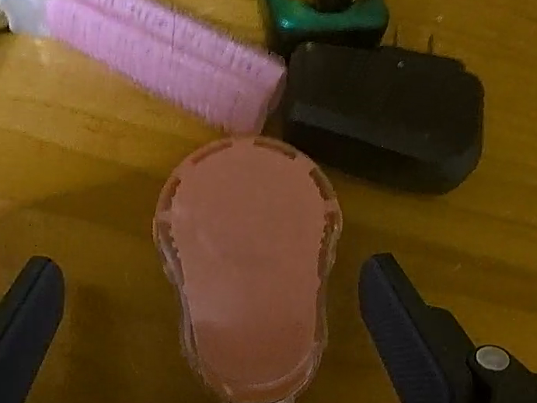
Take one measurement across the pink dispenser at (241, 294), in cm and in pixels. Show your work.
Physical size ~ 3.8 cm
Endpoints: (180, 311), (331, 270)
Apparent size = sqrt((331 - 180)**2 + (311 - 270)**2) = 156 px
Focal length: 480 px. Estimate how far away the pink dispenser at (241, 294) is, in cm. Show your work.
Distance from the camera = focal length * physical size / apparent size = 480 * 3.8 / 156 = 11.7 cm
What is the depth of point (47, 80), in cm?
16.5
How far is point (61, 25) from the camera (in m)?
0.154
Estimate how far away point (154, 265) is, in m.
0.133
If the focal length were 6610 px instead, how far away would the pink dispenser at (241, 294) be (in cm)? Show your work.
Distance from the camera = focal length * physical size / apparent size = 6610 * 3.8 / 156 = 161.0 cm
